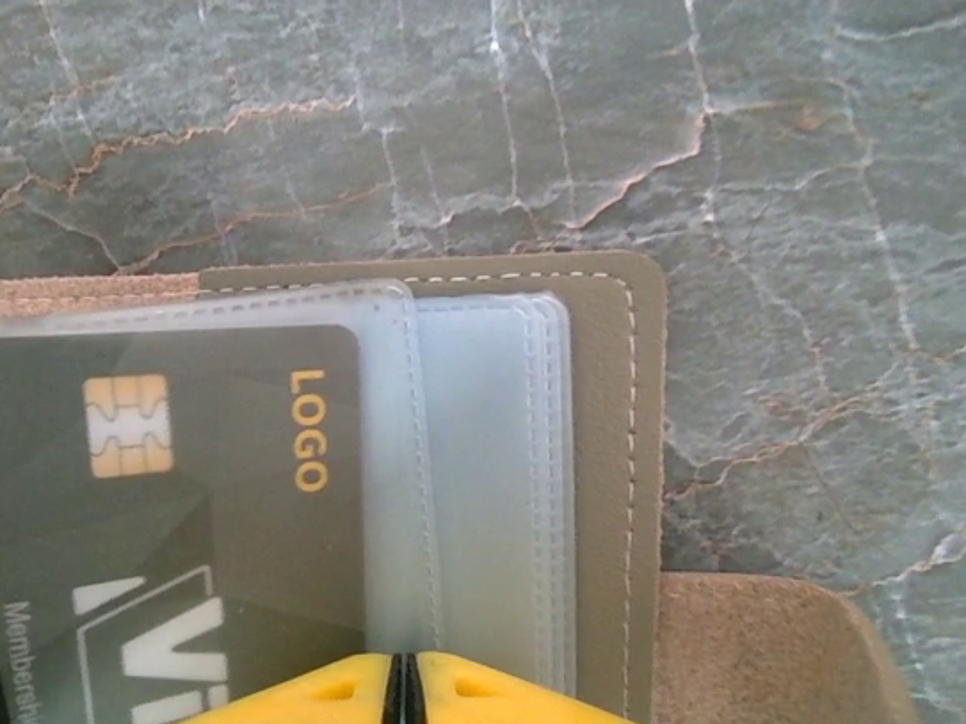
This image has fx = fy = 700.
Q1. Is 2 cm more than the distance from the fingertips to the dark chip card marked LOGO at (166, 481)? Write 1 for yes and 0 for no.
A1. 0

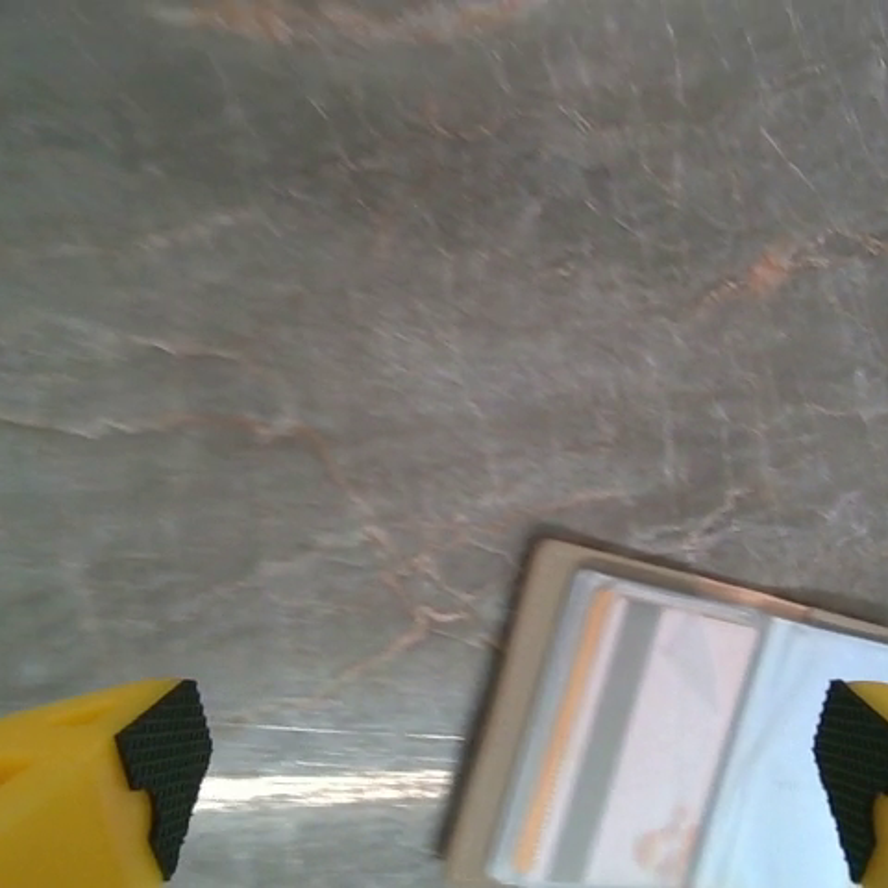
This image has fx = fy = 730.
Q2. Is 20 cm more than the distance from the fingertips to the card holder at (515, 722)? Write 1 for yes and 0 for no.
A2. 1

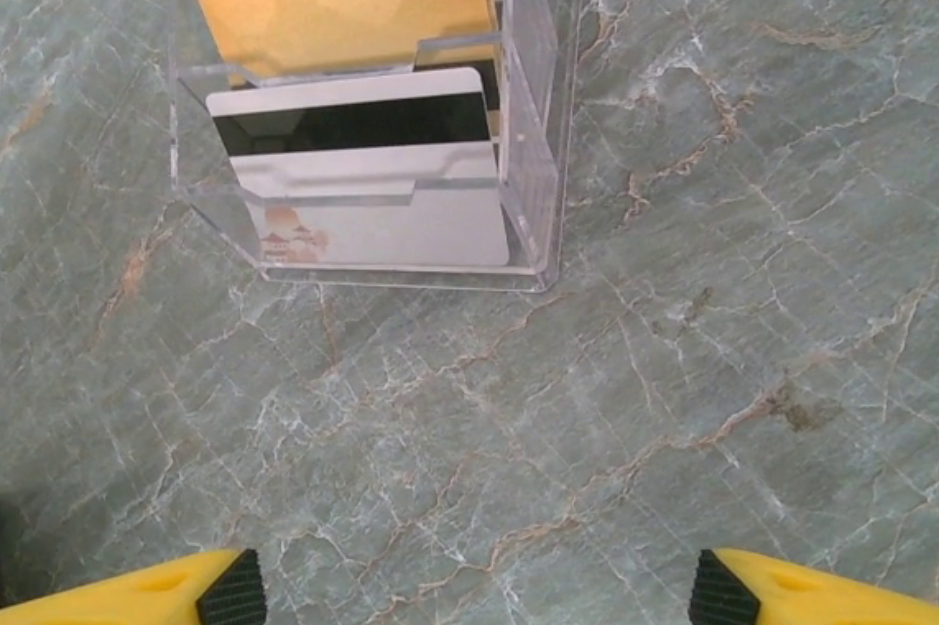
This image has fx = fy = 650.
Q3. Is 5.8 cm more than the distance from the fingertips to the stand at (536, 145)? Write 1 for yes and 0 for no.
A3. 0

